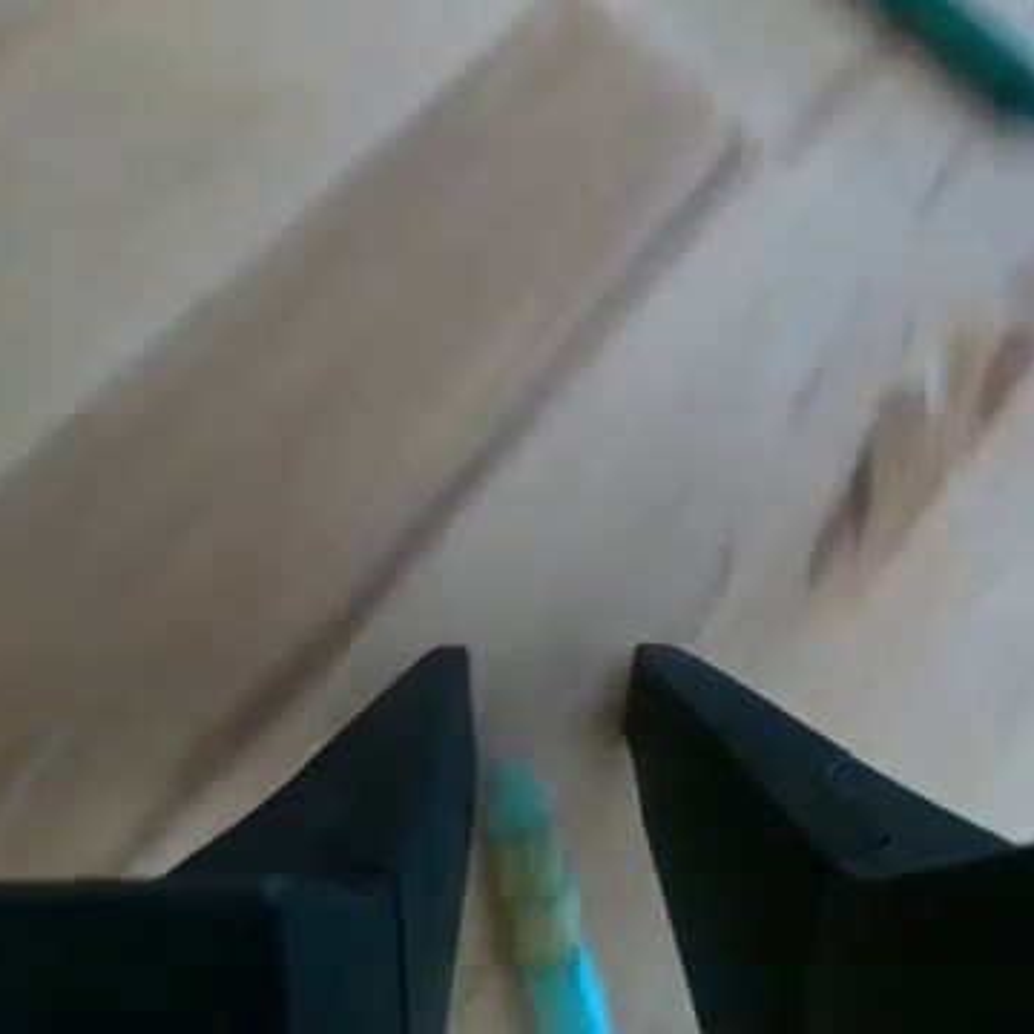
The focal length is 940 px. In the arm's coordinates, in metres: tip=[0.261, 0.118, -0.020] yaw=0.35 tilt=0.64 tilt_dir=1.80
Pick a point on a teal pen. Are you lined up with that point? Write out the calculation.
Teal pen: pixel (529, 891)
Going straight down, the gripper lands at: (552, 679)
Error right in the image ≈ -0.004 m
Error up in the image ≈ -0.023 m
Image right, in the arm's axes = (cos(yaw), sin(yaw)) = (cos(0.35), sin(0.35)) = (0.939, 0.343)
Image up, in the arm's axes = (-sin(yaw), cos(yaw)) = (-0.343, 0.939)
Move = error right · image right + error up · image up = -0.004 · (0.939, 0.343) + (-0.023) · (-0.343, 0.939) = (0.004, -0.023) m
New position = tip + move = (0.261, 0.118) + (0.004, -0.023) = (0.265, 0.095) m
Distance to move = √(0.004² + (-0.023)²) = 0.023 m
Lined up (within 0.02 m)? 0.023 ≥ 0.02, so no
